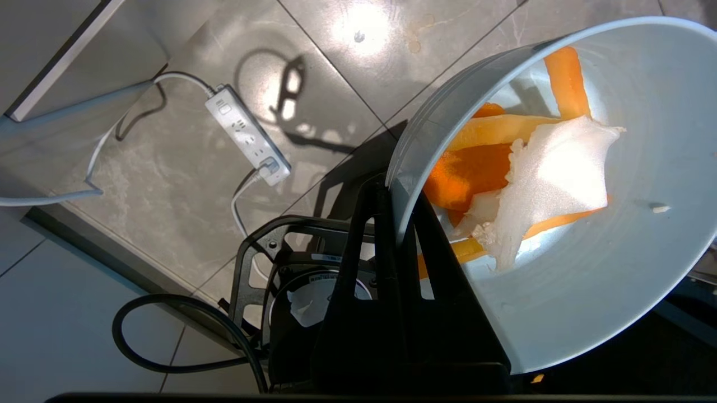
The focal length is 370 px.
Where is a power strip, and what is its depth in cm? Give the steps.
Position in the image: (230, 112)
Edges: (216, 94), (283, 178)
Apparent size = sqrt((283 - 216)^2 + (178 - 94)^2) = 107 px
Real size: about 20.9 cm
Depth = focal length * real size / apparent size = 370 * 20.9 / 107 = 72.3 cm
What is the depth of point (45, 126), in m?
0.37
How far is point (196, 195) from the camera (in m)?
0.80
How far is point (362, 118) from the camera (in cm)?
78.1
